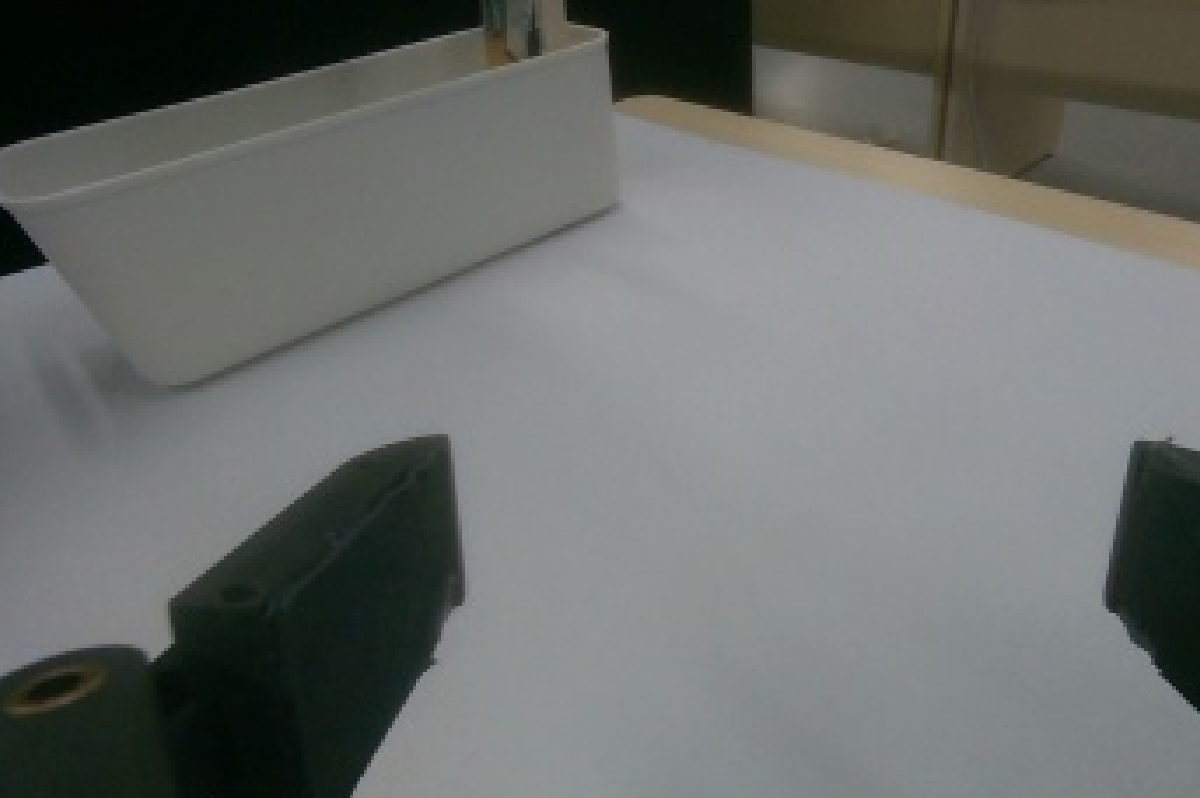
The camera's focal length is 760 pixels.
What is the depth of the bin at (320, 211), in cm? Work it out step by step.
Real span ≈ 26.1 cm
Edge pixels: (59, 275), (612, 122)
Span in the image = sqrt((612 - 59)^2 + (275 - 122)^2) = 574 px
Depth = focal length * real span / span in the image = 760 * 26.1 / 574 = 34.6 cm
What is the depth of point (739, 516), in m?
0.256
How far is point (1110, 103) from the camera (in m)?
1.497
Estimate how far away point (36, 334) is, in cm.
39.5
